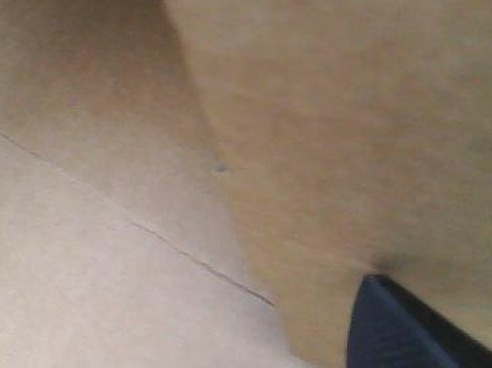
Euclidean distance, fingertips → the cut brown cardboard box seen at [31, 151]?
=> 177 mm
